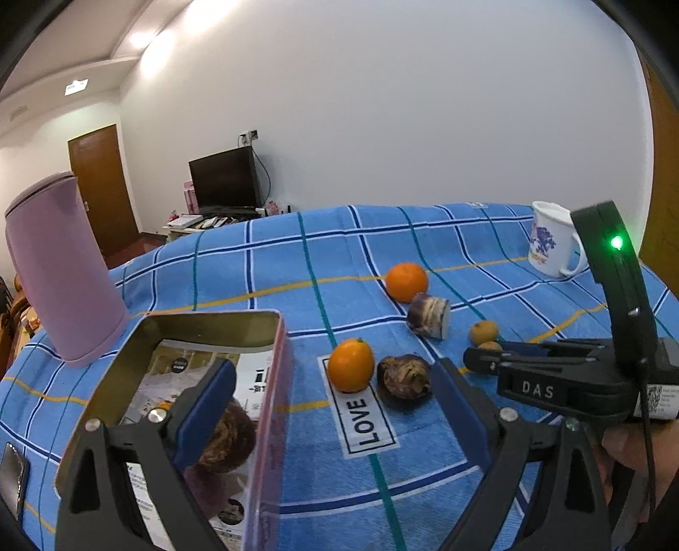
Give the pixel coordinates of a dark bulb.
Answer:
(227, 437)

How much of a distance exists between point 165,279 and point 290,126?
4.755ft

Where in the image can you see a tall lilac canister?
(64, 271)

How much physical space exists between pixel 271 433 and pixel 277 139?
1.726 m

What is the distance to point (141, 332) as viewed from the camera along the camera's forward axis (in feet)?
0.646

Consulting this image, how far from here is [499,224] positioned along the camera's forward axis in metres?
0.365

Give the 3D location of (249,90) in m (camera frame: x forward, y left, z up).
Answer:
(1.327, 0.570, 1.375)

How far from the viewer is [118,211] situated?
2.859 meters

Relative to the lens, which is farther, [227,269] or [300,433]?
[227,269]

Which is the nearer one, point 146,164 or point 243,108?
point 243,108

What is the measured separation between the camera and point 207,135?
1702 mm

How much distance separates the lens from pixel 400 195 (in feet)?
4.218

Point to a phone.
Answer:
(13, 479)

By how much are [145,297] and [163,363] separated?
0.532ft

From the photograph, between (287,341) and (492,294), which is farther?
(492,294)

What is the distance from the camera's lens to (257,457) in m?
0.104

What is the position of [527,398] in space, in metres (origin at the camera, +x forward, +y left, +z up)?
(0.093, -0.096, -0.053)

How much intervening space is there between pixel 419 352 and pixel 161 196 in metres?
3.370

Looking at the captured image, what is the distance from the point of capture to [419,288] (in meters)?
0.264

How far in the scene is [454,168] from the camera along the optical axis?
42.05 inches

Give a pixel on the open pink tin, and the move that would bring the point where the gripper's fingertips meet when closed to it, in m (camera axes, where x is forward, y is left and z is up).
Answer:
(272, 382), offset (0.018, 0.037, -0.022)
